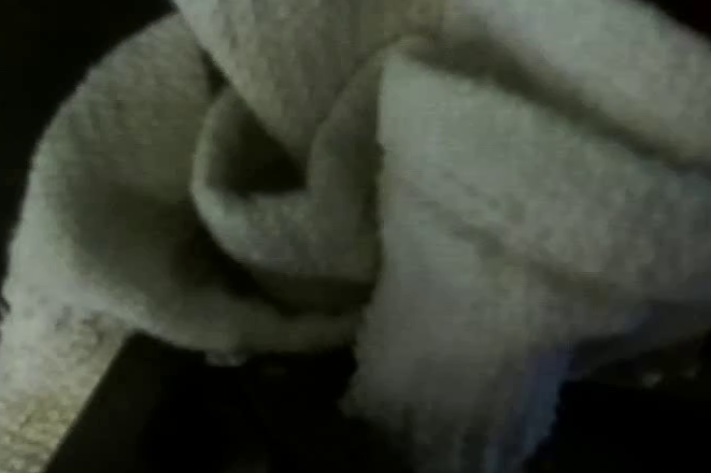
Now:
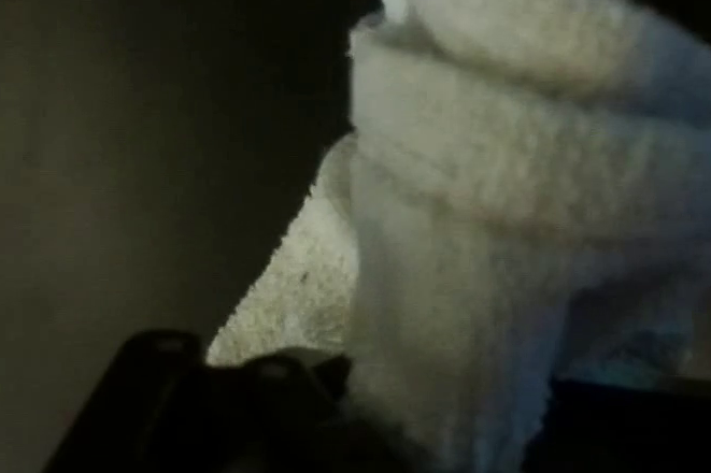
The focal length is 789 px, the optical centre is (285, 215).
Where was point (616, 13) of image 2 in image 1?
moved
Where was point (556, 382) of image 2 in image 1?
moved
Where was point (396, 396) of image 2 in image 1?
moved
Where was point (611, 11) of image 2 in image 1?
moved
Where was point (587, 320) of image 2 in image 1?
moved
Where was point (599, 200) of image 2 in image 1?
moved
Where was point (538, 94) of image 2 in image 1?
moved
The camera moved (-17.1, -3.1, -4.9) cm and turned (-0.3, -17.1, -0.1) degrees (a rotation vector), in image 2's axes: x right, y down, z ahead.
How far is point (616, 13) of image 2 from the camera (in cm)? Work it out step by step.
Same point in image 1: it moved, so can't triangulate
Estimated depth ≈ 10.9 cm
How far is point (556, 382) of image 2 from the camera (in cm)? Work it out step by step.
Same point in image 1: it moved, so can't triangulate
Estimated depth ≈ 12.6 cm
